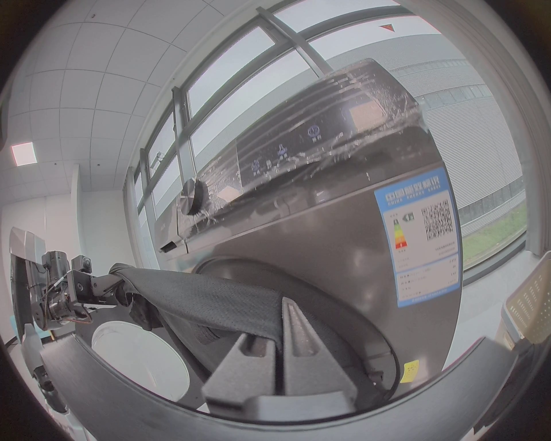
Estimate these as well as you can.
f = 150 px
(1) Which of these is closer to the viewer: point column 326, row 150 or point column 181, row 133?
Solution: point column 326, row 150
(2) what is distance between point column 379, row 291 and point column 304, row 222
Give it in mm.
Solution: 97 mm
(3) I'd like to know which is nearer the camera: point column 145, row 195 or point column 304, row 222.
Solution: point column 304, row 222
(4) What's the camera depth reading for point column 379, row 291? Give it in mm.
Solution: 112 mm
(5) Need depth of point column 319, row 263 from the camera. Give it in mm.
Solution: 138 mm
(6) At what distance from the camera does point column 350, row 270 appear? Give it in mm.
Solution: 124 mm
